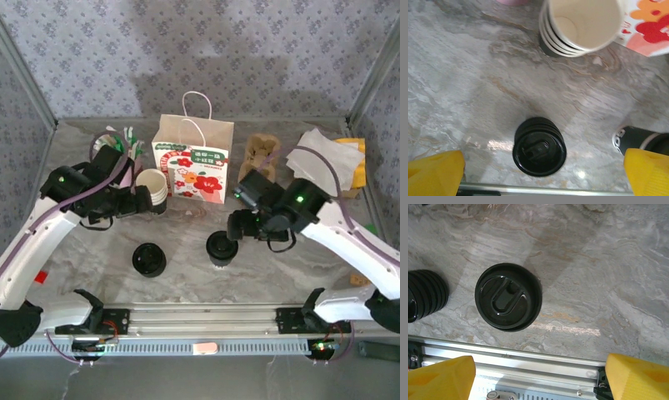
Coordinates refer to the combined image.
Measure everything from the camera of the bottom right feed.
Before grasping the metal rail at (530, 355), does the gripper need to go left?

yep

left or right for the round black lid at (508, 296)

left

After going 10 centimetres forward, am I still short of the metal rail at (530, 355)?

yep

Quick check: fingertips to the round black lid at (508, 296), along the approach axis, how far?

approximately 4.1 inches

